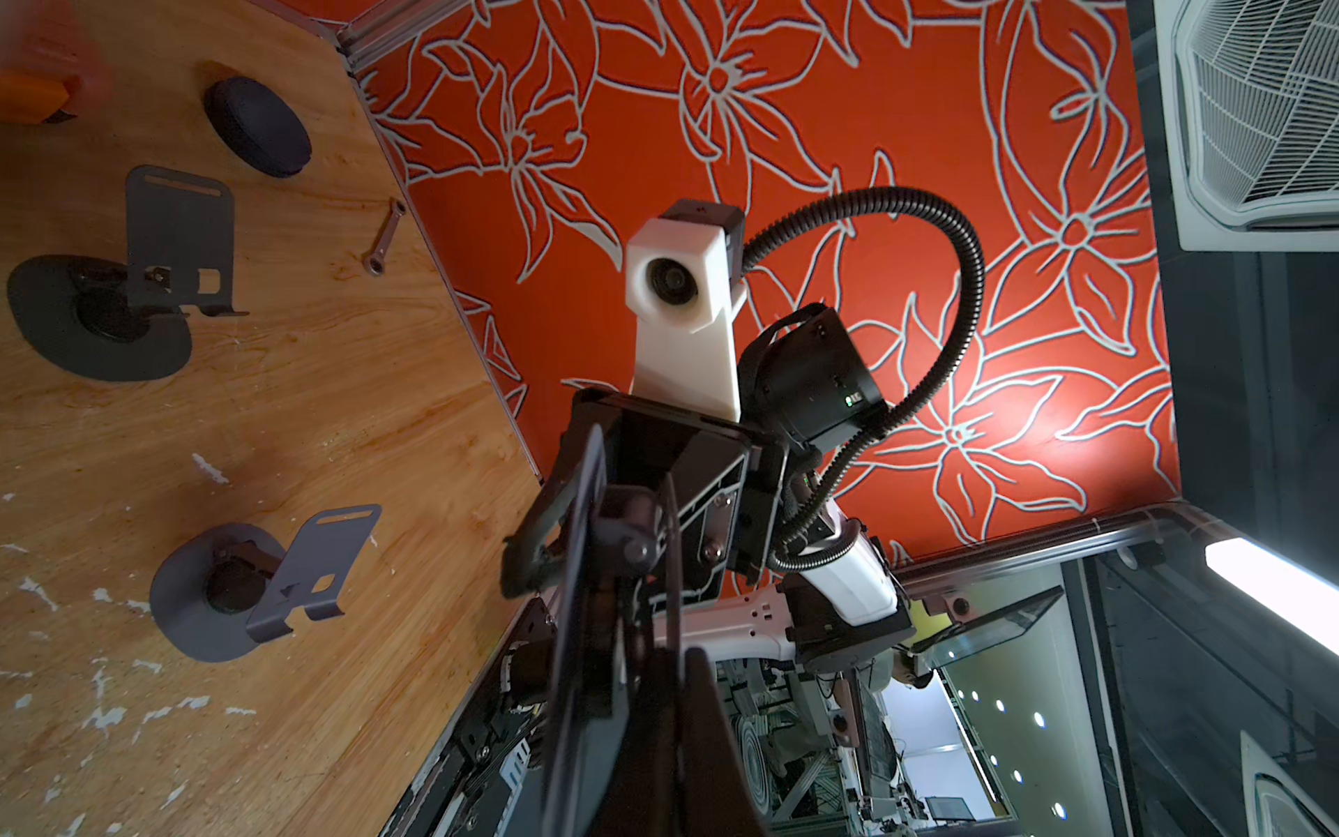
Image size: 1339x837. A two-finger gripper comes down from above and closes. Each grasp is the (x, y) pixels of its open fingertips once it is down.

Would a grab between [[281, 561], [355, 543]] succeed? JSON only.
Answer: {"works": false, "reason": "too_narrow"}

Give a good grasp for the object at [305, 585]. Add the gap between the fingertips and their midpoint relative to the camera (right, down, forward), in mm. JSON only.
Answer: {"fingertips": [[255, 566], [373, 541]], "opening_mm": 80, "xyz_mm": [-242, 94, 319]}

